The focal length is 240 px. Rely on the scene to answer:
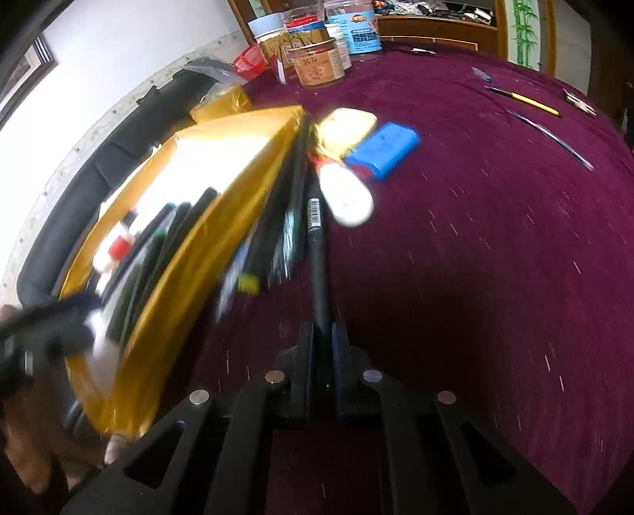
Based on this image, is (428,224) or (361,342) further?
(428,224)

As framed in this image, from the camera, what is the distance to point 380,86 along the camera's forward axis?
277mm

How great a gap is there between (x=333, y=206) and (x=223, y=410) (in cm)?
12.9

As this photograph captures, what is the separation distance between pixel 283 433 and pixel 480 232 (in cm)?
17.0

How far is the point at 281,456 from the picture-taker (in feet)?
0.330

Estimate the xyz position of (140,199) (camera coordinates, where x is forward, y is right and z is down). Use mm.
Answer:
(266, -250, -95)

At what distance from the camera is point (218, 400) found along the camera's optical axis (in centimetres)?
6.7

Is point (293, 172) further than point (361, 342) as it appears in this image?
Yes

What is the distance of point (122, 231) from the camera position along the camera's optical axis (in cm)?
19.8

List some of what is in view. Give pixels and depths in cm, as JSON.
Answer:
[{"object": "purple-clothed desk", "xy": [476, 258], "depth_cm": 12.7}, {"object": "long black marker pen", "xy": [317, 254], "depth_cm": 14.7}, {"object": "gold-edged white cardboard tray", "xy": [190, 246], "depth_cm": 13.2}]

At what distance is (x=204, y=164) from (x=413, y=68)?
1.297 feet

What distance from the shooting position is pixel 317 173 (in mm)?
169

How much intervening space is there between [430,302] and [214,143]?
316 millimetres

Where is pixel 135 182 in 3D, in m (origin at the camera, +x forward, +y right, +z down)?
(0.252, -0.254, -0.118)

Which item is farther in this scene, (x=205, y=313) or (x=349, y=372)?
(x=205, y=313)

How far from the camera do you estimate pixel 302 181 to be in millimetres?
164

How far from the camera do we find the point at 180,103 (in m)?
0.914

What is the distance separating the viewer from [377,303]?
0.433 feet
